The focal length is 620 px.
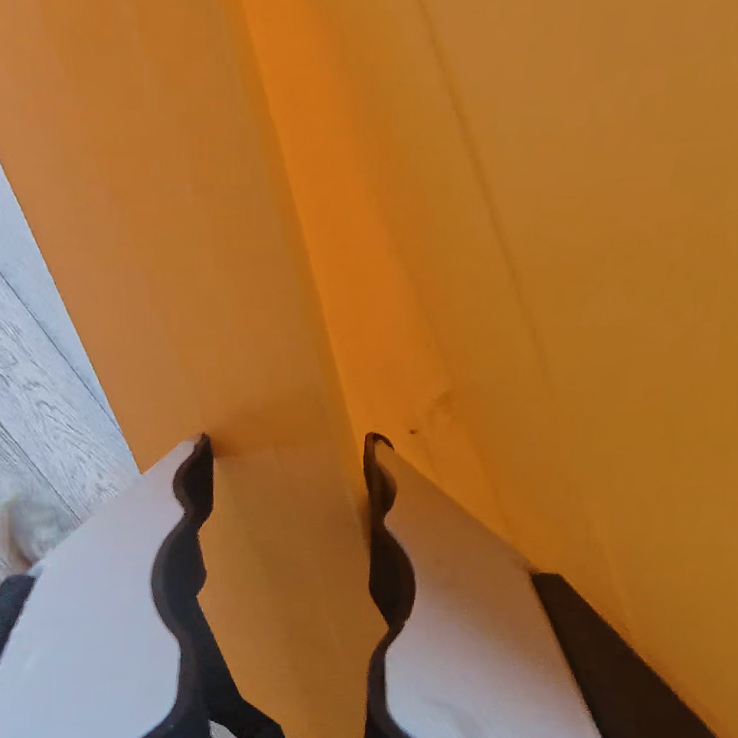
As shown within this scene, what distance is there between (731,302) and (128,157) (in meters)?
0.11

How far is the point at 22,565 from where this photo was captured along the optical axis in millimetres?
940

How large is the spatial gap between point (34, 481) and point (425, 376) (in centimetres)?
103.3

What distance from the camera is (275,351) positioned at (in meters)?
0.12

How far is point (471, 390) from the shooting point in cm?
17.3

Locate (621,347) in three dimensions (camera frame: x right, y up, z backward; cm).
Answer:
(3.0, 0.1, -8.1)

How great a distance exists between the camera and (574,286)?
84 mm

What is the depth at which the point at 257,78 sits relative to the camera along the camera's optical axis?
0.372 feet

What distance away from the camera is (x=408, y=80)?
0.306 feet

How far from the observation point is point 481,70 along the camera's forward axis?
0.273 feet

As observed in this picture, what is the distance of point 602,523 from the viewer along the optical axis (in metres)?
0.09

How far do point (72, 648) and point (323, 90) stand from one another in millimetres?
100

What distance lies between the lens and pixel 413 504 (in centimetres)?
11.0

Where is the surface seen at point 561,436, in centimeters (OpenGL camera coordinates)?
(2.8, -1.1, -9.5)

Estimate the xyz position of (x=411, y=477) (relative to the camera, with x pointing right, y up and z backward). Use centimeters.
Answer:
(0.8, -2.2, -11.8)
